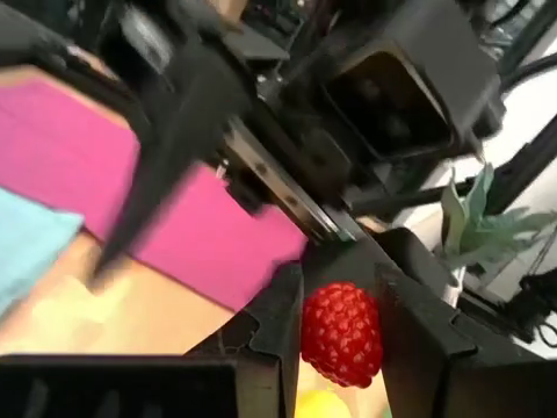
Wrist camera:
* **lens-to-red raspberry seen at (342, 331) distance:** 8.6 centimetres
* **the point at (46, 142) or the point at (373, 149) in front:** the point at (373, 149)
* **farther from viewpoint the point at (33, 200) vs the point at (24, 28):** the point at (24, 28)
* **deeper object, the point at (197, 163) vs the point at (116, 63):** the point at (116, 63)
